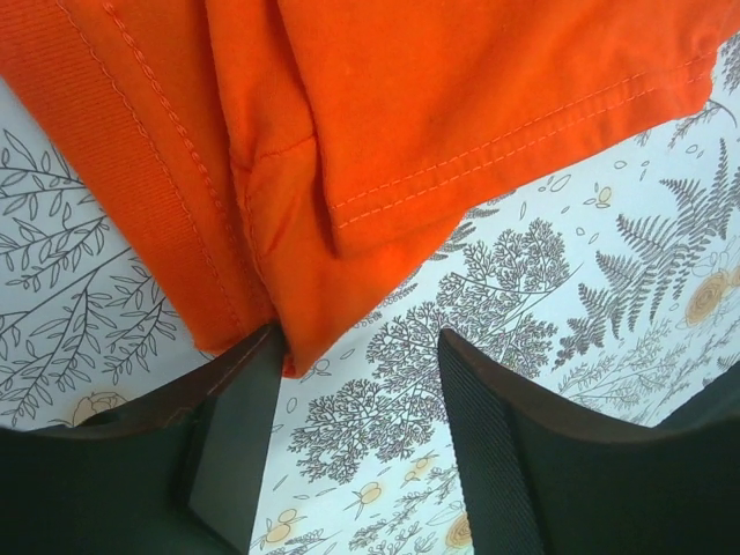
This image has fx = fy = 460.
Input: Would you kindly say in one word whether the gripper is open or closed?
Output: Open
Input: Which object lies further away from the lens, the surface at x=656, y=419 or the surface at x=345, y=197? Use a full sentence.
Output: Comparing how far the surface at x=656, y=419 and the surface at x=345, y=197 are from the camera, the farther is the surface at x=656, y=419.
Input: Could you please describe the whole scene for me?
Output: A folded orange cloth with stitched edges lies on a pale fabric printed with leaves, branches and small yellowish flowers. Two dark, ridged gripper fingers reach in from the bottom, with the left one next to the lower corner of the orange cloth.
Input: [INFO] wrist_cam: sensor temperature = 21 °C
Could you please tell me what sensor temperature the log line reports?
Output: The log line reports a sensor temperature of 21 °C.
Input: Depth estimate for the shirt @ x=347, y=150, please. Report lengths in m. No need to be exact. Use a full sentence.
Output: The shirt @ x=347, y=150 sits 0.13 m from the camera.
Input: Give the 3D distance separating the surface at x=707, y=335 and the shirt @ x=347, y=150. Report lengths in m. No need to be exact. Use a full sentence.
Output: Measured point to point, the surface at x=707, y=335 and the shirt @ x=347, y=150 are 0.33 m apart.
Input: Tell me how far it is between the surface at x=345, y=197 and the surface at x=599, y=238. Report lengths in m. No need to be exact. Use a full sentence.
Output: From the surface at x=345, y=197 to the surface at x=599, y=238 it is 0.15 m.
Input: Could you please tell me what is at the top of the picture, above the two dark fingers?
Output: It is a folded piece of bright orange fabric with stitched hems, which looks like a garment.
